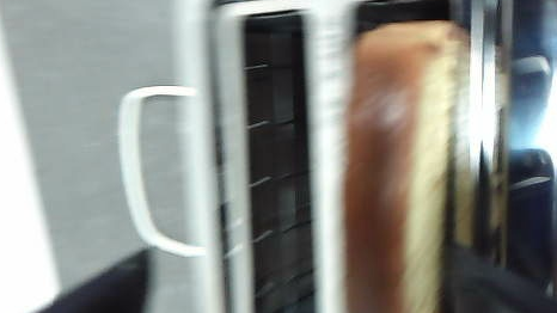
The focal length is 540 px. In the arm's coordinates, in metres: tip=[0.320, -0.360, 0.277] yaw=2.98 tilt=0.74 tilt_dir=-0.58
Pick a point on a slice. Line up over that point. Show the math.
Slice: pixel (399, 202)
Going straight down, the gripper lands at: (375, 256)
Error right in the picture ≈ 0.007 m
Error up in the picture ≈ 0.015 m
Picture right, in the arm's axes = (cos(yaw), sin(yaw)) = (cos(2.98), sin(2.98)) = (-0.987, 0.161)
Picture up, in the arm's axes = (-sin(yaw), cos(yaw)) = (-0.161, -0.987)
Move = error right · picture right + error up · picture up = 0.007 · (-0.987, 0.161) + 0.015 · (-0.161, -0.987) = (-0.009, -0.014) m
Goal = tip + move = (0.320, -0.360) + (-0.009, -0.014) = (0.311, -0.374) m
Distance to move = √((-0.009)² + (-0.014)²) = 0.017 m
Lined up to begin with (within 0.02 m)? 0.017 < 0.02, so yes
